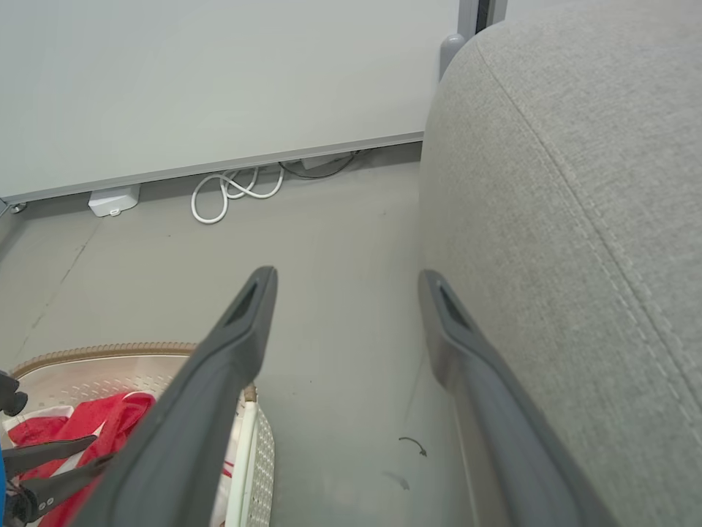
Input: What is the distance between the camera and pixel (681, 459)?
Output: roughly 10.0 centimetres
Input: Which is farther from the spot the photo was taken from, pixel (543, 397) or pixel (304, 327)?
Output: pixel (304, 327)
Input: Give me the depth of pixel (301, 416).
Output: roughly 44.2 centimetres
